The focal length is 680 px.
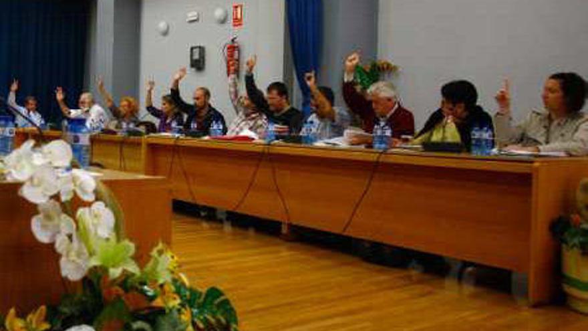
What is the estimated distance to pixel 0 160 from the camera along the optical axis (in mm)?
1321

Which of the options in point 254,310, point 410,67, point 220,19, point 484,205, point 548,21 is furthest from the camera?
point 220,19

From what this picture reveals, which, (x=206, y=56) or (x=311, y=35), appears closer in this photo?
(x=311, y=35)

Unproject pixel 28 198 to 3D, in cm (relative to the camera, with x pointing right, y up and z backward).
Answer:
(-41, -5, -104)

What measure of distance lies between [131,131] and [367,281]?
3.13m

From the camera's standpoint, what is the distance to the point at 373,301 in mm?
2639

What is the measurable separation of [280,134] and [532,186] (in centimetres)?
189

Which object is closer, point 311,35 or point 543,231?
point 543,231

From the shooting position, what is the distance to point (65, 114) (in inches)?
303

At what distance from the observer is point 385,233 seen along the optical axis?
10.9ft

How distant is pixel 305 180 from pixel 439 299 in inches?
49.9

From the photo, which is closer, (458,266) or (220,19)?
(458,266)

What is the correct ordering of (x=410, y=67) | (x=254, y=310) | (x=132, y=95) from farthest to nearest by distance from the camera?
(x=132, y=95) → (x=410, y=67) → (x=254, y=310)

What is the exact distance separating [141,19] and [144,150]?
13.3ft

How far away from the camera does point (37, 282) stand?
131 cm

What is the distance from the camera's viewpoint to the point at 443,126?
3566mm

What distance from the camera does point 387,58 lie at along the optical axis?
5.50 metres

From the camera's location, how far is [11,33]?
31.2ft

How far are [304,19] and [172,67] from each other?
2.63 m

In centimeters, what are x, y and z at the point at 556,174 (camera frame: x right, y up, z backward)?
(104, -3, -269)

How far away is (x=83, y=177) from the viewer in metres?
1.10

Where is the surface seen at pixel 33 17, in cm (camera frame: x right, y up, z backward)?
(-372, 212, -969)

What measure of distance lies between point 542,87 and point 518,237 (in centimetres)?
196
